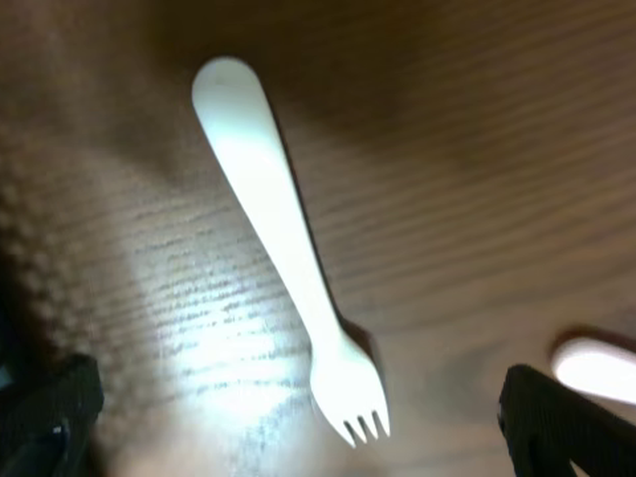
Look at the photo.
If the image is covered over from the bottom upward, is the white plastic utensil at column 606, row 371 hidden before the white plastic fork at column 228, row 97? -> Yes
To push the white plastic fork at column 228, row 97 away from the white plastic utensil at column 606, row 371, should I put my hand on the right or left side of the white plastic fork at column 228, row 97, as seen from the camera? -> Right
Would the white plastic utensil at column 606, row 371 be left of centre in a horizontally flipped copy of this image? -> Yes
